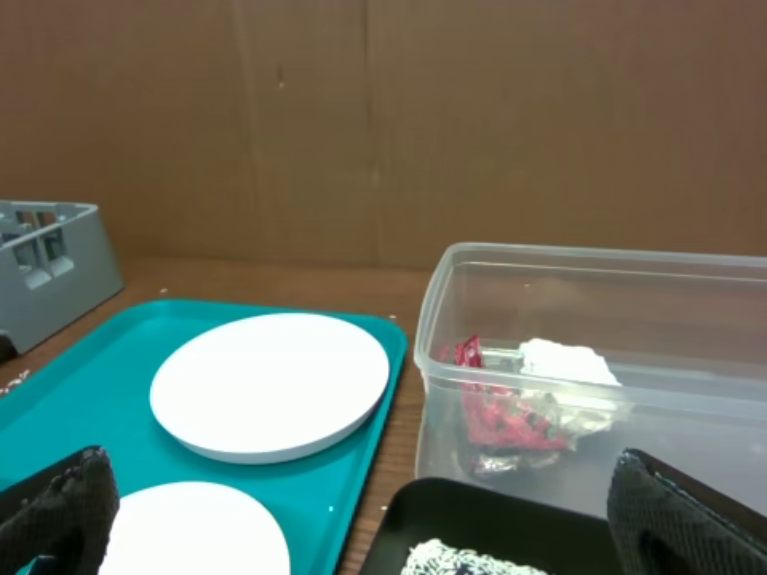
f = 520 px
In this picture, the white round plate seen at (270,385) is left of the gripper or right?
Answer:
left
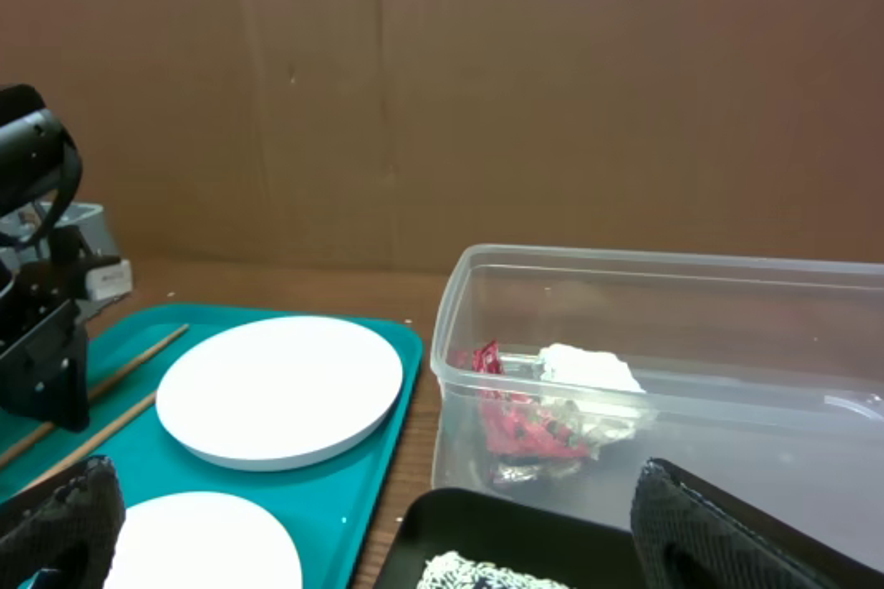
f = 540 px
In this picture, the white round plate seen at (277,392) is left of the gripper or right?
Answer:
left
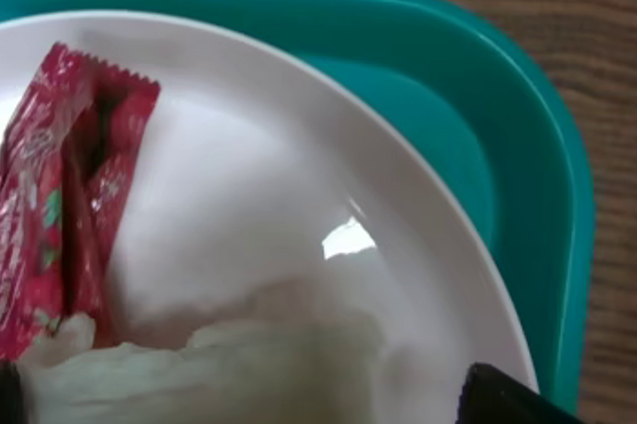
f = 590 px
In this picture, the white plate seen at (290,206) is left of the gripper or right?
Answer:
right
